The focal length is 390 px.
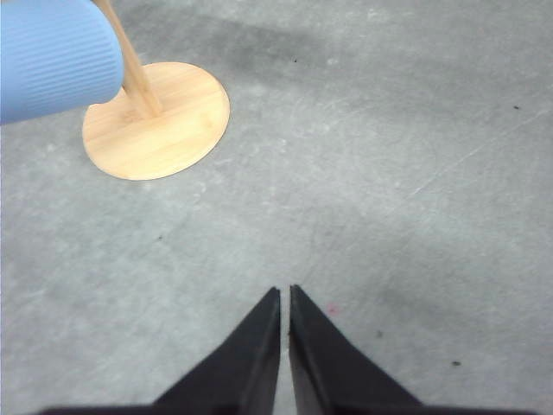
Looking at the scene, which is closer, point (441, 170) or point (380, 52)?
point (441, 170)

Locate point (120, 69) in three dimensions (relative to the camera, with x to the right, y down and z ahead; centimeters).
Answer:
(-11.5, -9.6, 27.5)

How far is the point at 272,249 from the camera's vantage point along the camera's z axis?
323mm

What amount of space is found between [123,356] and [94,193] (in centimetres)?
15.9

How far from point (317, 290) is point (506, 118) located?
0.24m

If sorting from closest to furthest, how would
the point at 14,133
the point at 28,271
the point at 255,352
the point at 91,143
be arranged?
the point at 255,352 → the point at 28,271 → the point at 91,143 → the point at 14,133

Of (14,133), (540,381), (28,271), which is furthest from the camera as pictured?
(14,133)

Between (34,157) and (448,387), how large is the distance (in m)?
0.42

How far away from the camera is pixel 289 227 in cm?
33.2

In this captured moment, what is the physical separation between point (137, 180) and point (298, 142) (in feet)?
0.52

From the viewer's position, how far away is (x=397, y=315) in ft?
0.94

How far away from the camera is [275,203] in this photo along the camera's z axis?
1.132ft

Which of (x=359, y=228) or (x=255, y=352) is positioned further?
(x=359, y=228)

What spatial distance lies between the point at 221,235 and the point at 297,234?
0.07 metres

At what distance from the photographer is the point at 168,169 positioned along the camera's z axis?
0.37m

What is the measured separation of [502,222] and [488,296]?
0.214ft

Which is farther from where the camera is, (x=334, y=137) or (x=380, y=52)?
(x=380, y=52)

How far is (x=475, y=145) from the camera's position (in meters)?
0.35

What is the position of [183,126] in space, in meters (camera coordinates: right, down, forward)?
(-0.099, -0.078, 0.384)

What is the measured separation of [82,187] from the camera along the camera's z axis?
376 millimetres

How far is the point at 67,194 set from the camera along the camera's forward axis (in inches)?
14.68

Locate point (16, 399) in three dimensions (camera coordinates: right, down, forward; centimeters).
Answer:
(-19.5, 14.1, 28.3)

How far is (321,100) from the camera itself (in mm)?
401
